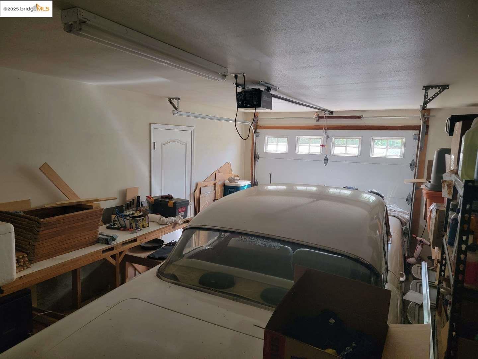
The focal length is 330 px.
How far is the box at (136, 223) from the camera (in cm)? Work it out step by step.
Opposite edges: (125, 223), (149, 221)
Real size ≈ 27.2 cm
Size in pixels = √((149 − 125)² + (223 − 221)²) = 24 px
Distance = focal length × real size ÷ size in pixels = 330 × 27.2 ÷ 24 = 374.0 cm
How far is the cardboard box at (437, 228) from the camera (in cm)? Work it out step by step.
Opposite edges: (438, 204), (435, 247)
Real size ≈ 37.1 cm
Size in pixels = √((438 − 435)² + (247 − 204)²) = 43 px
Distance = focal length × real size ÷ size in pixels = 330 × 37.1 ÷ 43 = 284.7 cm
